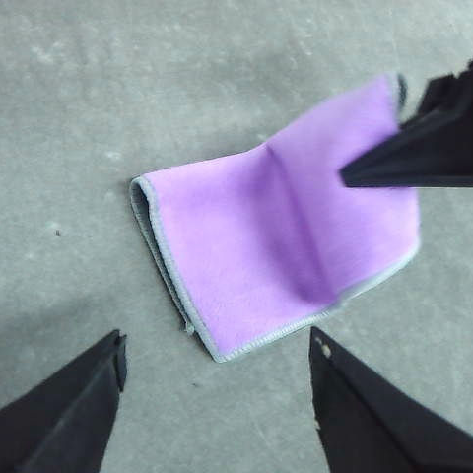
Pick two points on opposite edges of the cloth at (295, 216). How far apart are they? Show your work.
Actual span ~ 12.8 cm
Endpoints: (264, 142), (333, 307)
Apparent span = sqrt((333 - 264)**2 + (307 - 142)**2) = 179 px
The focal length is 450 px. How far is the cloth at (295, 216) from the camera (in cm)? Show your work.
Distance from the camera = focal length * actual span / apparent span = 450 * 12.8 / 179 = 32.2 cm
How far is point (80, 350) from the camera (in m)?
0.250
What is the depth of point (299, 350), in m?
0.301
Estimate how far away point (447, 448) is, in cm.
7.4
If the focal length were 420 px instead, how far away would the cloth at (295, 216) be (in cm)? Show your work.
Distance from the camera = focal length * actual span / apparent span = 420 * 12.8 / 179 = 30.0 cm
